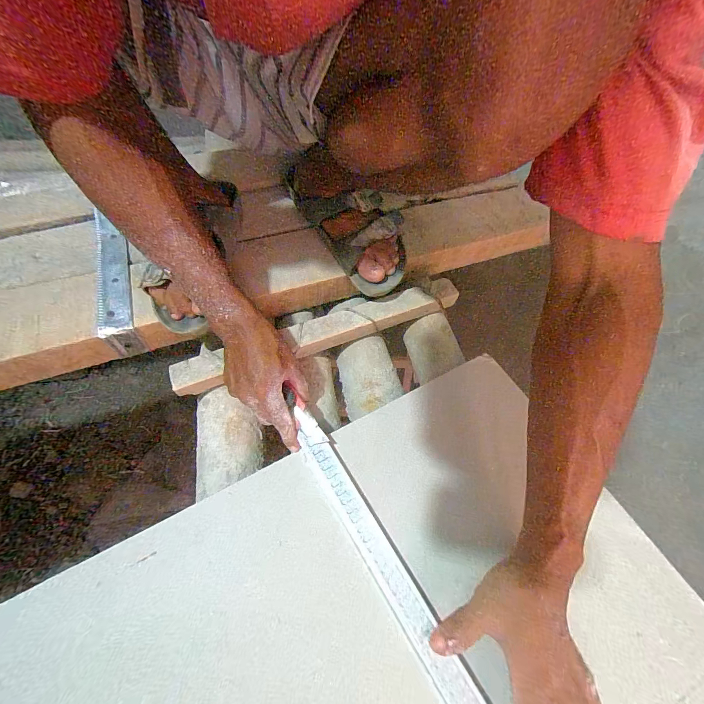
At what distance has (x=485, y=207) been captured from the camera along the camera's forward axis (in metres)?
0.580

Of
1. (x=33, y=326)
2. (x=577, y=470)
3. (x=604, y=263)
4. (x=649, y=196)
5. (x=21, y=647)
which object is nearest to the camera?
(x=649, y=196)

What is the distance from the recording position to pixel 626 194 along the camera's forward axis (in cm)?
21.0

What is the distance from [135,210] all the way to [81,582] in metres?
0.346

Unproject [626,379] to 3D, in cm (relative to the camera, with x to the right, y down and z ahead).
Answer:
(20.3, 2.0, 24.4)

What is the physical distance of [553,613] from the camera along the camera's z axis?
0.270 metres

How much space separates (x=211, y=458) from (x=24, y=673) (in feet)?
0.692

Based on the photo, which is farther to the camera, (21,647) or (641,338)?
(21,647)

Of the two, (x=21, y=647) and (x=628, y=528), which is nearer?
(x=21, y=647)

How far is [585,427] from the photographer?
25.5 cm

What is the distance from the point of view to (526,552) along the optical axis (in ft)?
0.893

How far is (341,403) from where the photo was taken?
0.482 m

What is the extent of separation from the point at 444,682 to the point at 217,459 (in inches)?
11.75

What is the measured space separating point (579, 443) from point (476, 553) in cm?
16.0

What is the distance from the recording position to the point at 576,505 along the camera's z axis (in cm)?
26.1

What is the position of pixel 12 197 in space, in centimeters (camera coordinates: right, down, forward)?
(-52.5, -23.9, 50.9)

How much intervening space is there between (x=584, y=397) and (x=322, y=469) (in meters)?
0.254

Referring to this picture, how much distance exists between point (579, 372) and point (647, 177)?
135mm

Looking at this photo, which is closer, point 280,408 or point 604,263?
point 604,263

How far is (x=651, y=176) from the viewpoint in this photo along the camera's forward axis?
203 mm

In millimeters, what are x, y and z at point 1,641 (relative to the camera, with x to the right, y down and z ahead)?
(-304, 251, 285)

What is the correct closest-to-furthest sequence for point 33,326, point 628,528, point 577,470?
point 577,470 < point 628,528 < point 33,326

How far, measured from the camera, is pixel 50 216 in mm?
504
